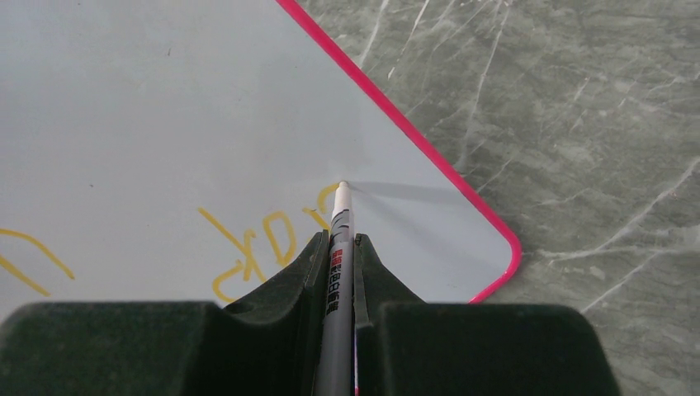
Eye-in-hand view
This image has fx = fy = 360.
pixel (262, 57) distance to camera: 15.9 cm.
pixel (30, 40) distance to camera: 14.4 cm.
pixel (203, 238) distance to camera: 19.6 cm.
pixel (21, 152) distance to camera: 16.6 cm.
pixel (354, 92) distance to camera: 16.9 cm.
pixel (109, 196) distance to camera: 18.1 cm.
